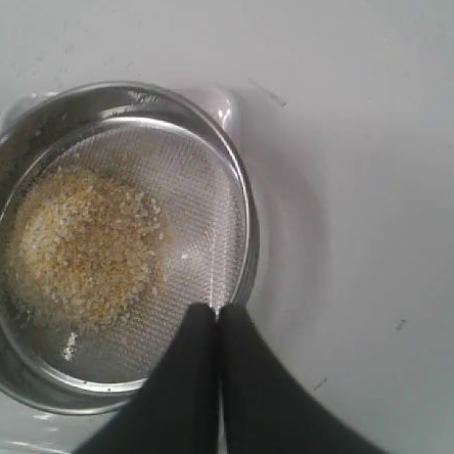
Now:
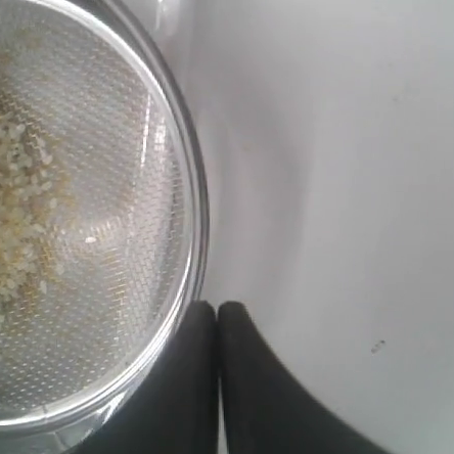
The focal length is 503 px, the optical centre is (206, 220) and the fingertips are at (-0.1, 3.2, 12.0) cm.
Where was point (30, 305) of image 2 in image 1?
[146, 304]
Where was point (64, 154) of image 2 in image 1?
[167, 212]
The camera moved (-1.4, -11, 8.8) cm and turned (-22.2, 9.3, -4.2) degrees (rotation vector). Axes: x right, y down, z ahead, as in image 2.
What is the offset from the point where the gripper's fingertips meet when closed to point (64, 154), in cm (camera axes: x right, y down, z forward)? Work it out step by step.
In image 1: (167, 212)
Lens distortion: small
Corrected for the turn = (167, 212) rotated by (22.2, -9.3, 4.2) degrees = (83, -5)
Parallax in y = -5 - 154 = -159 px
Pixels from centre = -5 - 220 = -225 px
Depth = (focal length * move down - pixels from centre * move ahead) / parallax = (503 * (-11) - (-225) * 8.8) / (-159) = (-5533 - (-1980)) / (-159) = -3553 / (-159) = 22.3 cm
Right of the camera = (x - centre x) * depth / focal length = (64 - 206) * 22.3 / 503 = -6.3 cm
Down from the camera = (y - centre y) * depth / focal length = (154 - 220) * 22.3 / 503 = -2.9 cm
From the fingertips = (right, down, depth) - fingertips = (-6.3, -2.9, 22.3) - (-0.1, 3.2, 12.0) = (-6.2, -6.1, 10.3) cm
Between the fingers? no
